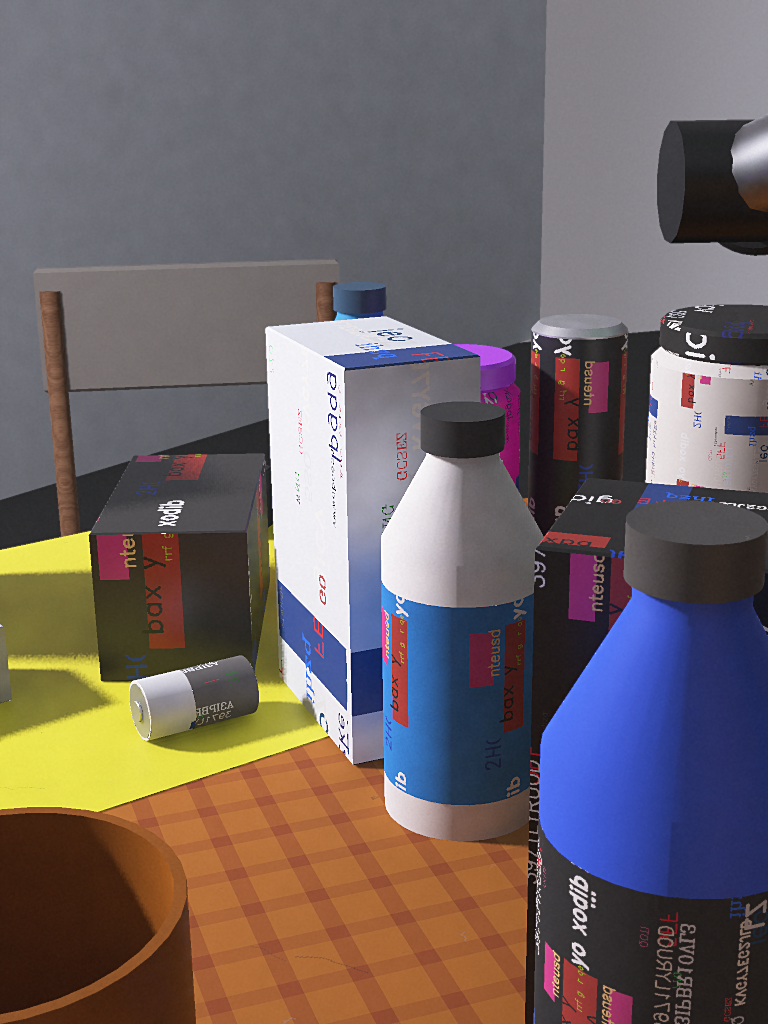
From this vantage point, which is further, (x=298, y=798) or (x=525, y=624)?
(x=298, y=798)

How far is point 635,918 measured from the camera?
30.0 cm

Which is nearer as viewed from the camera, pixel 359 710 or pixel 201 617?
pixel 359 710

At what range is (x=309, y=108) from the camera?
4.435 metres

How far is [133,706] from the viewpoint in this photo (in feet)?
1.954

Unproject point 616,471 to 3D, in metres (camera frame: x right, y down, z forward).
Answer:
(0.130, -0.023, 0.785)

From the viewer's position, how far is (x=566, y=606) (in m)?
0.363

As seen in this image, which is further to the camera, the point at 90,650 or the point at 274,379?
the point at 90,650

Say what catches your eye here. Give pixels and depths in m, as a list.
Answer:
- can (574, 408): 0.764 m

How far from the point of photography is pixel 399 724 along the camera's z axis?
1.695 ft

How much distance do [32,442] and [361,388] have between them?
11.204 feet

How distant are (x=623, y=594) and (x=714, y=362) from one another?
0.316m

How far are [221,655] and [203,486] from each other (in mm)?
93

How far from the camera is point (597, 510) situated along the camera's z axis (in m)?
0.389

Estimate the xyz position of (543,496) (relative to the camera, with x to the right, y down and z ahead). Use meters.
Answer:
(0.090, -0.009, 0.789)

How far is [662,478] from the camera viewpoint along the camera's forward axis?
0.678 meters

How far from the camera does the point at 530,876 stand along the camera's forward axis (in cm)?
39.1

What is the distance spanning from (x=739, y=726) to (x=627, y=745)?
0.023 metres
